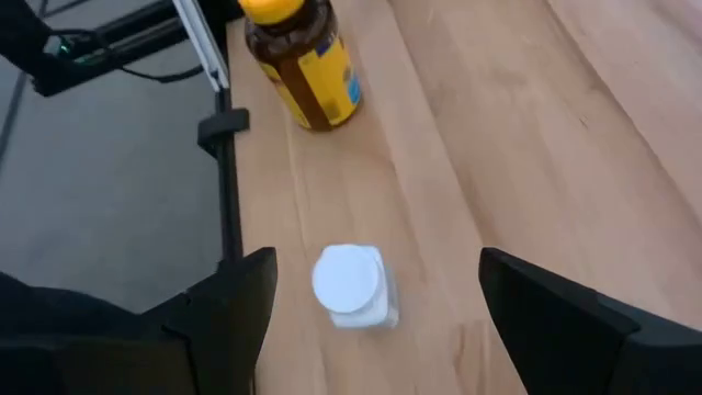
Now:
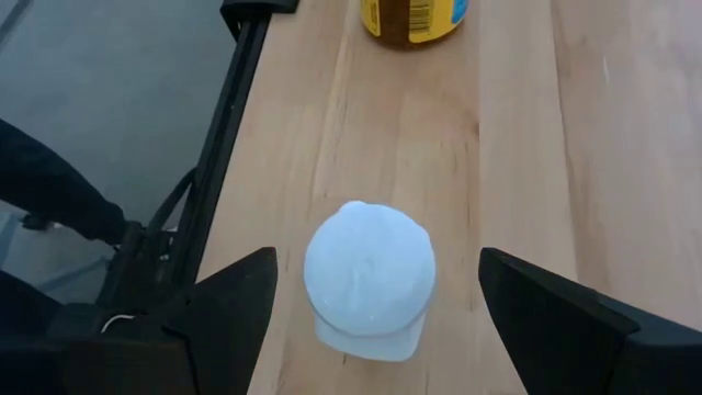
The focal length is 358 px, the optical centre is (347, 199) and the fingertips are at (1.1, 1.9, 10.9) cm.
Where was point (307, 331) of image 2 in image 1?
[331, 330]
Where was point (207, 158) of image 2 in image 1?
[226, 249]
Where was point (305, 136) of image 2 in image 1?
[286, 210]
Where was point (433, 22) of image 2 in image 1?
[341, 109]
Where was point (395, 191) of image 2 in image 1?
[356, 227]
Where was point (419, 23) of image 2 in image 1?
[333, 114]
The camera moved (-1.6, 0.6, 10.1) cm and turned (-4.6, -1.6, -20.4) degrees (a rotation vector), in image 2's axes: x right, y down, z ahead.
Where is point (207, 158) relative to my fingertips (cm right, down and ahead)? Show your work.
In image 1: (226, 249)
Lens distortion: small
With the camera's turn undone = (226, 249) rotated by (4.6, 1.6, 20.4) degrees = (233, 177)
Shift in x = 233 - 207 = 26 px
Pixels from centre = 233 - 347 = -114 px
Depth = (focal length * move right - pixels from centre * move ahead) / shift = (358 * (-1.6) - (-114) * 10.1) / 26 = (-572.8 - (-1151.4)) / 26 = 578.6 / 26 = 22.3 cm
Right of the camera = (x - centre x) * depth / focal length = (207 - 347) * 22.3 / 358 = -8.7 cm
Down from the camera = (y - centre y) * depth / focal length = (158 - 199) * 22.3 / 358 = -2.6 cm
From the fingertips = (right, down, depth) - fingertips = (-8.7, -2.6, 22.3) - (1.1, 1.9, 10.9) = (-9.8, -4.5, 11.4) cm
Would closing now pinch that exact spot? no
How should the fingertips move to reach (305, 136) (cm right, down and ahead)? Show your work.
In image 1: (286, 210)
Lens distortion: small
With the camera's turn undone = (286, 210) rotated by (4.6, 1.6, 20.4) degrees = (301, 162)
Shift in y = 162 - 136 = 26 px
Pixels from centre = 162 - 199 = -37 px
Depth = (focal length * move down - pixels from centre * move ahead) / shift = (358 * 0.6 - (-37) * 10.1) / 26 = (214.8 - (-373.7)) / 26 = 588.5 / 26 = 22.6 cm
Right of the camera = (x - centre x) * depth / focal length = (305 - 347) * 22.6 / 358 = -2.7 cm
Down from the camera = (y - centre y) * depth / focal length = (136 - 199) * 22.6 / 358 = -4.0 cm
From the fingertips = (right, down, depth) - fingertips = (-2.7, -4.0, 22.6) - (1.1, 1.9, 10.9) = (-3.8, -5.9, 11.7) cm
Would closing now pinch that exact spot? no
